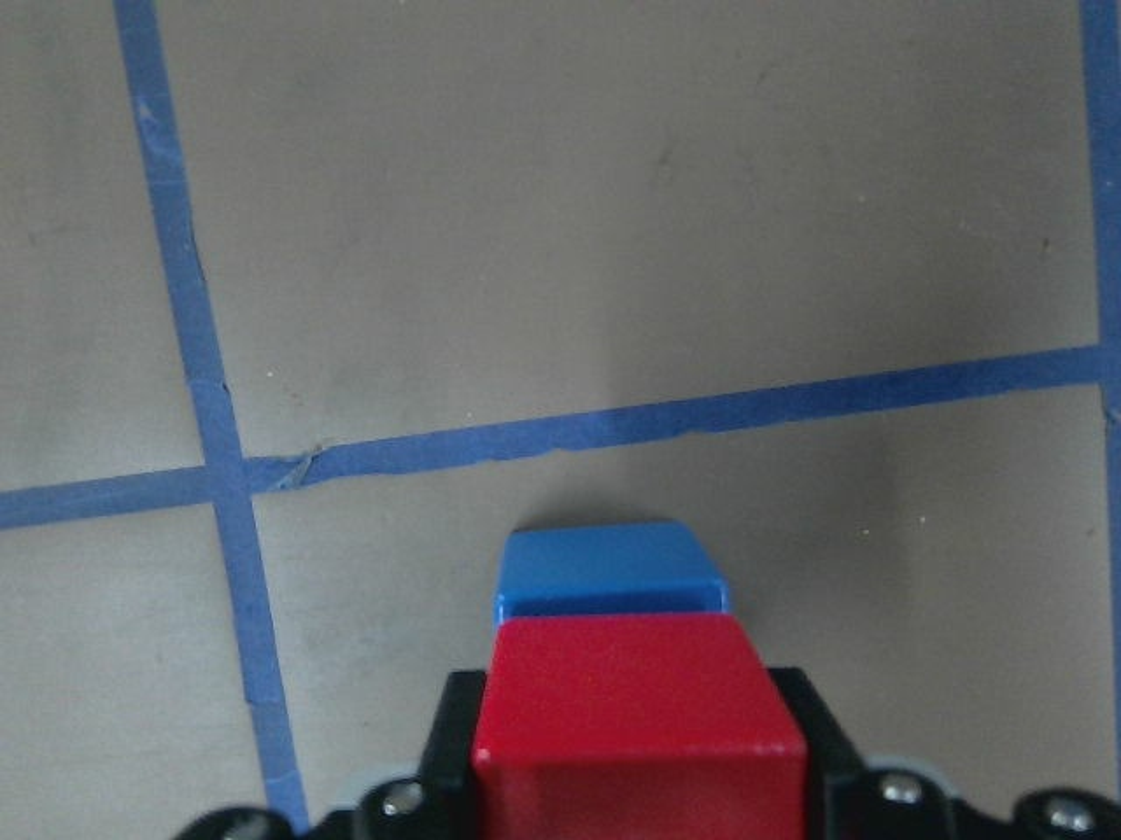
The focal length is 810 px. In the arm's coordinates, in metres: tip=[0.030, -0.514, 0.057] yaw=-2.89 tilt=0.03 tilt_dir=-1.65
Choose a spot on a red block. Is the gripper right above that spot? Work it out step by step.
Red block: at (631, 718)
Where the gripper would land: (625, 718)
Error right in the picture ~ -0.002 m
Error up in the picture ~ 0.016 m
Picture right, in the arm's axes = (cos(yaw), sin(yaw)) = (cos(-2.89), sin(-2.89)) = (-0.969, -0.249)
Picture up, in the arm's axes = (-sin(yaw), cos(yaw)) = (0.249, -0.969)
Move = error right * picture right + error up * picture up = -0.002 * (-0.969, -0.249) + 0.016 * (0.249, -0.969) = (0.006, -0.015) m
New position = tip + move = (0.030, -0.514) + (0.006, -0.015) = (0.036, -0.529) m
Length of the move = sqrt(0.006**2 + (-0.015)**2) = 0.016 m
Lined up (within 0.02 m)? 0.016 < 0.02, so yes
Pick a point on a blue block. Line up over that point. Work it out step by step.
Blue block: at (610, 569)
Where the gripper would land: (625, 718)
Error right in the picture ~ -0.001 m
Error up in the picture ~ 0.024 m
Picture right, in the arm's axes = (cos(yaw), sin(yaw)) = (cos(-2.89), sin(-2.89)) = (-0.969, -0.249)
Picture up, in the arm's axes = (-sin(yaw), cos(yaw)) = (0.249, -0.969)
Move = error right * picture right + error up * picture up = -0.001 * (-0.969, -0.249) + 0.024 * (0.249, -0.969) = (0.007, -0.023) m
New position = tip + move = (0.030, -0.514) + (0.007, -0.023) = (0.037, -0.537) m
Length of the move = sqrt(0.007**2 + (-0.023)**2) = 0.024 m
Lined up to begin with (within 0.02 m)? 0.024 >= 0.02, so no
